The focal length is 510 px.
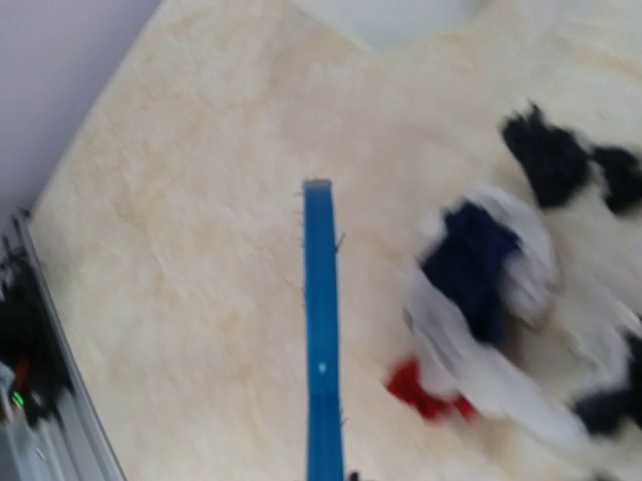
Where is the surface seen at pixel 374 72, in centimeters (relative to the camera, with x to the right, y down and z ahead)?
(3.7, -10.6, 31.2)

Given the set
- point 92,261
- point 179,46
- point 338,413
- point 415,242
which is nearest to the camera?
point 338,413

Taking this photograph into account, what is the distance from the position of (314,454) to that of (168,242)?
0.300m

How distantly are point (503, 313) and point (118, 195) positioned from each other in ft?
1.197

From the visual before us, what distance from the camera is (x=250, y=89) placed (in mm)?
386

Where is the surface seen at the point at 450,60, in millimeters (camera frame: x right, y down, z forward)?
(77, -103, 279)

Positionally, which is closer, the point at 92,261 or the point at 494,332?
the point at 494,332

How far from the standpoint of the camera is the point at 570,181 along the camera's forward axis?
0.689 feet

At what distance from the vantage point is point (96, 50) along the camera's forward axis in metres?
0.583

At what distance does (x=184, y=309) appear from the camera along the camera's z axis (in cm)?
34.6

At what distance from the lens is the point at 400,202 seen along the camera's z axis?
0.269m

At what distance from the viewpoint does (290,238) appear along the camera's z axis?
307 millimetres

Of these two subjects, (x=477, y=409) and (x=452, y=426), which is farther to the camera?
(x=452, y=426)

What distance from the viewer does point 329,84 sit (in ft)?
1.092

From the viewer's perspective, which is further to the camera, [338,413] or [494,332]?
[494,332]

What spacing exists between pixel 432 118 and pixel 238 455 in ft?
0.718

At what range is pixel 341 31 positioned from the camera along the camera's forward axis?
303mm

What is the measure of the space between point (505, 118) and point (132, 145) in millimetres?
354

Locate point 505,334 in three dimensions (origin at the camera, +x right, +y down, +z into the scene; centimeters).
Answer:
(8.2, 4.1, 21.3)

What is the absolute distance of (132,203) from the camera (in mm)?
435

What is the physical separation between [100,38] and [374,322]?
1.727 ft

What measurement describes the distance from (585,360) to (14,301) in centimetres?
49.1

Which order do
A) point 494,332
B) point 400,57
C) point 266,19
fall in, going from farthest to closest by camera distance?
point 266,19
point 400,57
point 494,332
